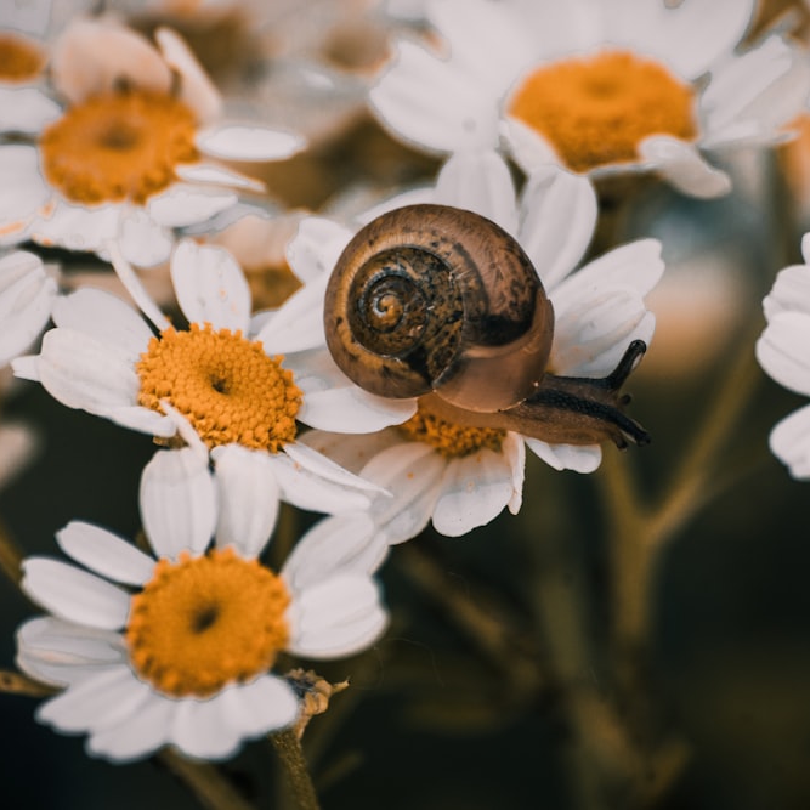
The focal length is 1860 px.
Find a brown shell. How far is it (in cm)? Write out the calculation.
Position in the image: (439, 310)
Endpoints: (332, 271), (548, 351)
Span in pixels = sqrt((548 - 332)^2 + (351 - 271)^2) = 230 px
True span ≈ 1.2 cm
Depth = focal length * true span / span in pixels = 1860 * 1.2 / 230 = 9.7 cm
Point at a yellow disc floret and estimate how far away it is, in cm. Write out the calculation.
Position in the image: (604, 107)
Endpoints: (509, 109), (691, 105)
Span in pixels = sqrt((691 - 509)^2 + (109 - 105)^2) = 182 px
True span ≈ 1.1 cm
Depth = focal length * true span / span in pixels = 1860 * 1.1 / 182 = 11.2 cm
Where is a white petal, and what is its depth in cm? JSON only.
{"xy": [556, 221], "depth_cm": 9.9}
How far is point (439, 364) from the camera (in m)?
0.094
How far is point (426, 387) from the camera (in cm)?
9.5
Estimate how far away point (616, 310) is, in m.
0.096
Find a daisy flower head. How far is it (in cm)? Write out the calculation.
Position in the image: (581, 352)
Endpoints: (395, 542), (595, 199)
Span in pixels = sqrt((595 - 395)^2 + (542 - 199)^2) = 397 px
True span ≈ 2.1 cm
Depth = focal length * true span / span in pixels = 1860 * 2.1 / 397 = 9.8 cm
